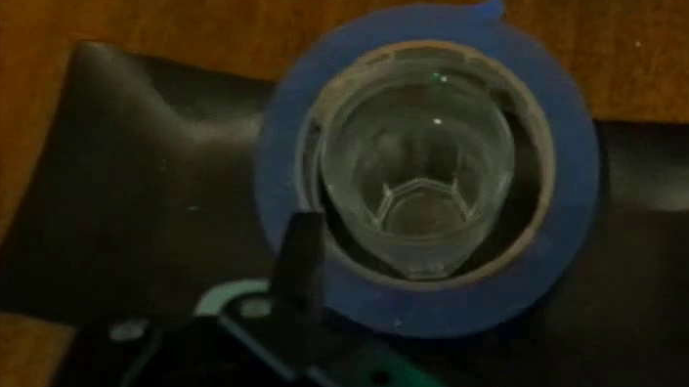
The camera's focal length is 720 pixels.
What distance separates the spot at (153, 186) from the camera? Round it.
26 cm
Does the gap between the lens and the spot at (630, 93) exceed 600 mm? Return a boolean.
False
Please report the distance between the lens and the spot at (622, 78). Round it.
27 cm
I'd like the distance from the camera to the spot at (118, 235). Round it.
25 cm
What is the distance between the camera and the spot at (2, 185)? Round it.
29 cm
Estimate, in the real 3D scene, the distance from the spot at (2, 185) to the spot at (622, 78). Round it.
25 cm
